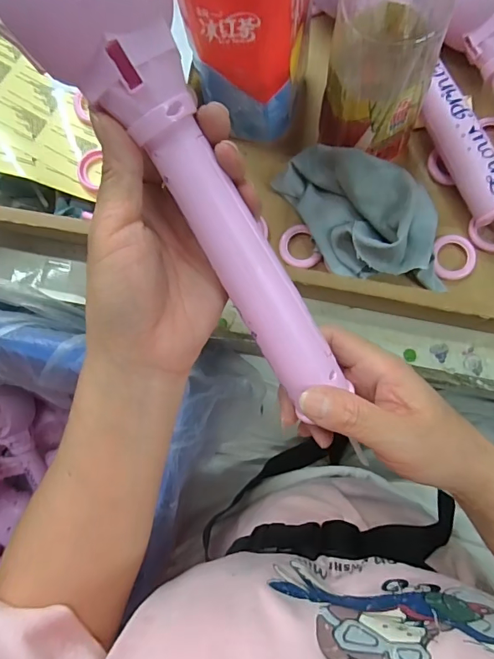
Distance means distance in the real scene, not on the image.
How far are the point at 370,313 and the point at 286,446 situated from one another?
0.203 m

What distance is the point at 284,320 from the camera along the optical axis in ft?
0.767

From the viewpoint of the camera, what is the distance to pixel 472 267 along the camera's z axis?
1.174ft

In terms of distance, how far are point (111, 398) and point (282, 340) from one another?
9.5cm

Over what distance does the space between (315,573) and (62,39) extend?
33.6 cm

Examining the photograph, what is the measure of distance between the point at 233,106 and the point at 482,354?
28.2 cm

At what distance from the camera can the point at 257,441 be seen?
487 millimetres

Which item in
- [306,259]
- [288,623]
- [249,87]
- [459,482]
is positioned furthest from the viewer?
[306,259]

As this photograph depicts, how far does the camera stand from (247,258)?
221 mm

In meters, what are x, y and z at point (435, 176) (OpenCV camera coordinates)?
(0.159, -0.128, 0.369)

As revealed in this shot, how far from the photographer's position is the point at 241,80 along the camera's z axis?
30.8 centimetres

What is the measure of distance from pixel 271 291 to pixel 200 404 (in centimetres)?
15.7

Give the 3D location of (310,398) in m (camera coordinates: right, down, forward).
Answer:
(0.035, 0.037, 0.238)

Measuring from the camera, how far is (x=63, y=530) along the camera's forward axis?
24.8cm

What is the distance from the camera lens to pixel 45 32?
0.551 ft

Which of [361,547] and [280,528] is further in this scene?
[280,528]

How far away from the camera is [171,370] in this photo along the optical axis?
0.232m

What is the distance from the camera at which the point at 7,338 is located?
0.358 metres

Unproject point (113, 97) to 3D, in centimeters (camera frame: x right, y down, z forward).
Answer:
(-5.6, -9.8, 18.5)

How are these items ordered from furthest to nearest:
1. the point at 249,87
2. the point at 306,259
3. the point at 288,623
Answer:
the point at 306,259 → the point at 249,87 → the point at 288,623

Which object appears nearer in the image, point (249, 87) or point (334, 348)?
point (334, 348)

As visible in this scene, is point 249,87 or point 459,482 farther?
point 249,87

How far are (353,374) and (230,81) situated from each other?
224mm
